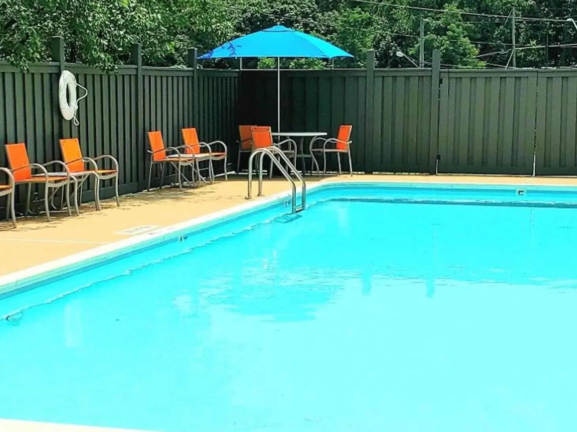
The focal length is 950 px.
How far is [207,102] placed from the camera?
581 inches

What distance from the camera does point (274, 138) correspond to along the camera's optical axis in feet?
50.8

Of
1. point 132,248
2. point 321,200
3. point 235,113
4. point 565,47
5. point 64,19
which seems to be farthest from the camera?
point 565,47

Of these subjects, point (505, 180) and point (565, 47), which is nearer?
point (505, 180)

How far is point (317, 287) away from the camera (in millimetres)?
7644

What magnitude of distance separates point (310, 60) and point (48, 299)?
24.5 m

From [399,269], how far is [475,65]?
49.8 metres

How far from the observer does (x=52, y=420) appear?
14.6ft

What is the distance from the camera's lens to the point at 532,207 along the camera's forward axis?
12456 mm

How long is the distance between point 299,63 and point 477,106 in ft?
52.8

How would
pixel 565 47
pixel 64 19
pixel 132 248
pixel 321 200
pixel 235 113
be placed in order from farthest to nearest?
pixel 565 47, pixel 235 113, pixel 321 200, pixel 64 19, pixel 132 248

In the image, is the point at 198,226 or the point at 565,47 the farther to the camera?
the point at 565,47

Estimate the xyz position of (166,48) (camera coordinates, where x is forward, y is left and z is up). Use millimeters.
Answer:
(13696, 1775, 2449)

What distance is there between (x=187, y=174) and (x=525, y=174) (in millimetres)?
5229

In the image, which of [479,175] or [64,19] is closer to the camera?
[64,19]

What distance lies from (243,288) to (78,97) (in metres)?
4.61

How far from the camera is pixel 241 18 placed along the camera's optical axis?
123 ft

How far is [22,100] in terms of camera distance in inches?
400

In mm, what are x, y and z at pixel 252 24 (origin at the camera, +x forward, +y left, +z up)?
(37814, 1428, 7691)

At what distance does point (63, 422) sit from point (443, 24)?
177ft

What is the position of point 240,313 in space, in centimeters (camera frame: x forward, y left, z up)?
(677, 34, -68)

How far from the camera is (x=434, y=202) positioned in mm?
12788

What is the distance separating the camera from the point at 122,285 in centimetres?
747
